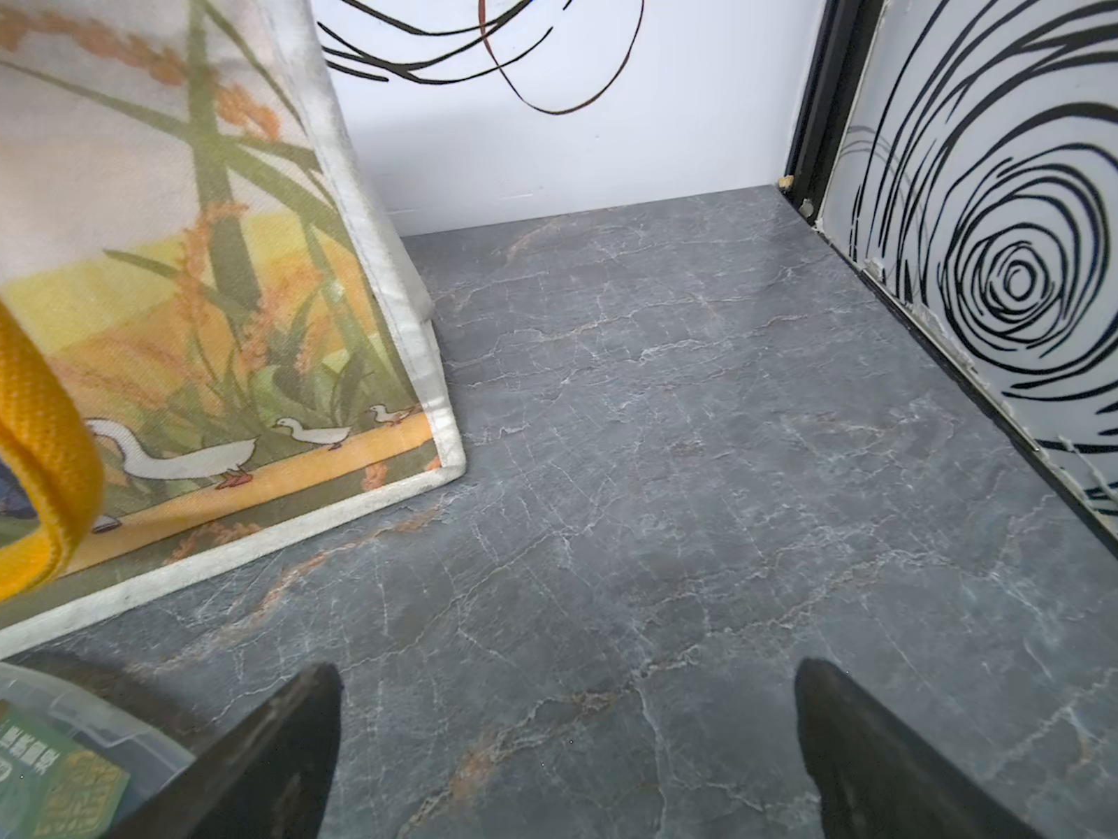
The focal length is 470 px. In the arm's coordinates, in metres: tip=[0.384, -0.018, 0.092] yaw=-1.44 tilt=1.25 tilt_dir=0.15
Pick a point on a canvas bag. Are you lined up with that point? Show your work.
Canvas bag: pixel (138, 182)
Spot straight below the gripper: (583, 775)
Error right in the picture: about -0.122 m
Error up in the picture: about 0.105 m
Picture right, in the arm's axes = (cos(yaw), sin(yaw)) = (cos(-1.44), sin(-1.44)) = (0.130, -0.991)
Picture up, in the arm's axes = (-sin(yaw), cos(yaw)) = (0.991, 0.130)
Move = error right * picture right + error up * picture up = -0.122 * (0.130, -0.991) + 0.105 * (0.991, 0.130) = (0.088, 0.135) m
Goal = tip + move = (0.384, -0.018) + (0.088, 0.135) = (0.472, 0.117) m
Length of the move = sqrt(0.088^2 + 0.135^2) = 0.161 m
Lined up (within 0.02 m)? 0.161 >= 0.02, so no
